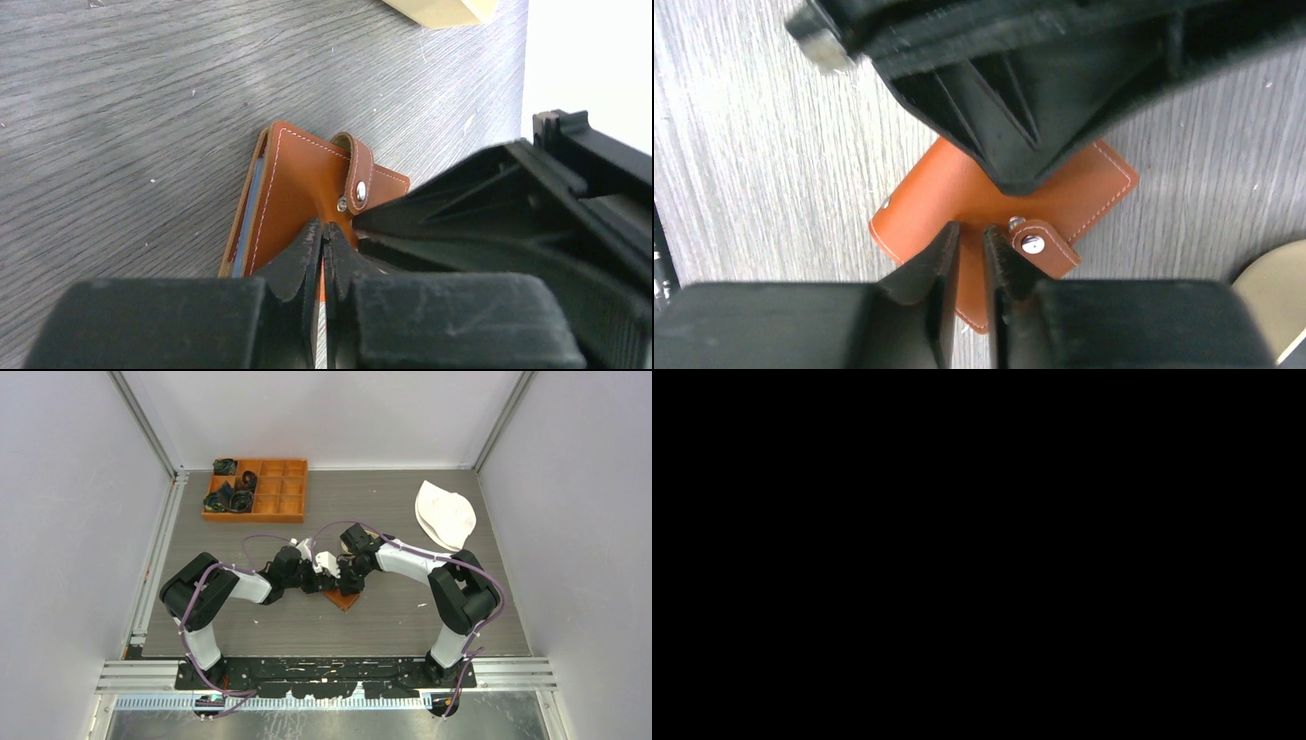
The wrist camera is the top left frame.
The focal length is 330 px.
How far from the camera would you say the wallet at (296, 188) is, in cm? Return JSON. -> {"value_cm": 13.9}
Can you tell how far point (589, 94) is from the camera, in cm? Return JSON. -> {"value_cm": 51.7}
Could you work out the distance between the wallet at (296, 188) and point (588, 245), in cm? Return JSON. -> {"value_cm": 9.9}
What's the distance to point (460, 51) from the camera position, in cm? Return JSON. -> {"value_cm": 30.0}
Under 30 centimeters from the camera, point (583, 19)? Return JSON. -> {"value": false}
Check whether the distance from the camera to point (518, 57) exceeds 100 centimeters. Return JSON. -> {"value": false}
